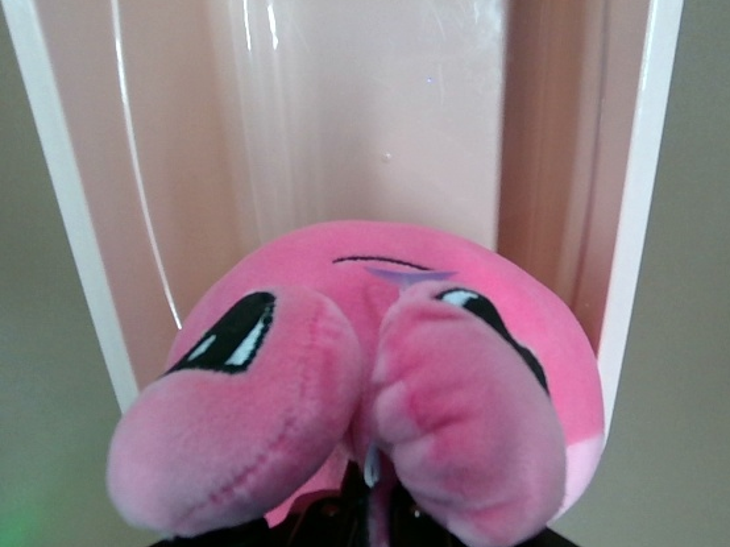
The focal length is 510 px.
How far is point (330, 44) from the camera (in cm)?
30.9
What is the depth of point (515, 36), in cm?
30.5
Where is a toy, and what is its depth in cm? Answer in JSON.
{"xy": [390, 348], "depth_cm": 10.9}
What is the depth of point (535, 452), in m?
0.096
